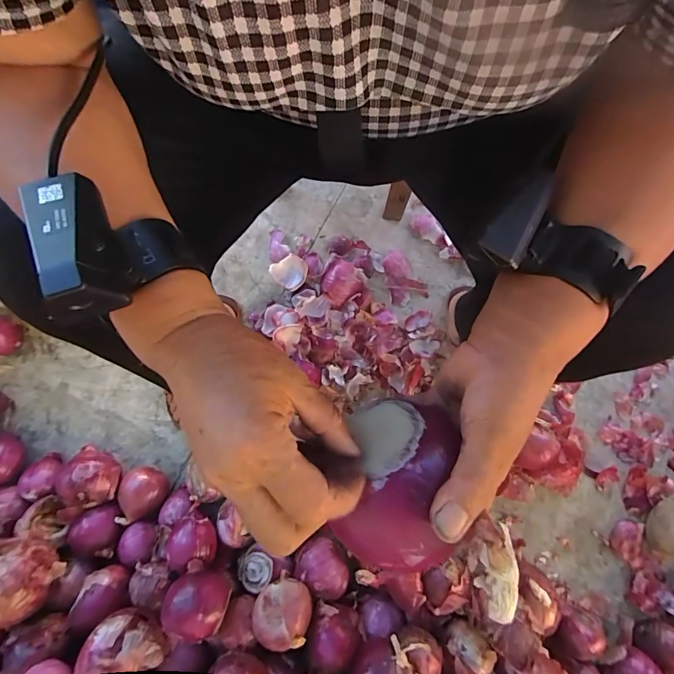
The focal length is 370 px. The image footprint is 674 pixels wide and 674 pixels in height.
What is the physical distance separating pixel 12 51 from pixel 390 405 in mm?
295

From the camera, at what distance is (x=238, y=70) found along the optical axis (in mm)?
220

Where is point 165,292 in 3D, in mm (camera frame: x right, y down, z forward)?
(-93, -24, 204)

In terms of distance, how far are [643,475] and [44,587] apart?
99.7 cm

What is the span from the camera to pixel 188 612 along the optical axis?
19.60 inches

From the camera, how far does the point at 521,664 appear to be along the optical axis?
0.510 metres

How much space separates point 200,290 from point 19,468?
702 millimetres

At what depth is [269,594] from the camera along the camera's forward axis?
553 millimetres

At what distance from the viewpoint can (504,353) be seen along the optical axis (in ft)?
0.733

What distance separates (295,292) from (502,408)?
22.63 inches

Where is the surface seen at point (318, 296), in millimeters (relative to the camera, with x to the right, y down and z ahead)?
(-36, -78, 726)

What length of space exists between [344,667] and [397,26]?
2.347 feet

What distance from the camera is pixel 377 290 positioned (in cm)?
74.8

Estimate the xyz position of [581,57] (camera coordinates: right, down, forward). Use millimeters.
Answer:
(134, -153, 205)

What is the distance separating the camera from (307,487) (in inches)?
6.73

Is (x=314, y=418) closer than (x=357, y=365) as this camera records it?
Yes

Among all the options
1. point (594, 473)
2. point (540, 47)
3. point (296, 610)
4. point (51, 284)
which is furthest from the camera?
point (594, 473)

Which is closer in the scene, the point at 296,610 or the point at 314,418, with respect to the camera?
the point at 314,418

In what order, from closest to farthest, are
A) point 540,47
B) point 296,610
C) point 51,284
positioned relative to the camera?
1. point 51,284
2. point 540,47
3. point 296,610

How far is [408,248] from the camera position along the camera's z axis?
75.7cm

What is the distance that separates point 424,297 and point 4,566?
2.573ft

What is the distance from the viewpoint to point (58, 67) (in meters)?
0.222

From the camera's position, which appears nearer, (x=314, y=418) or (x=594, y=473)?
(x=314, y=418)
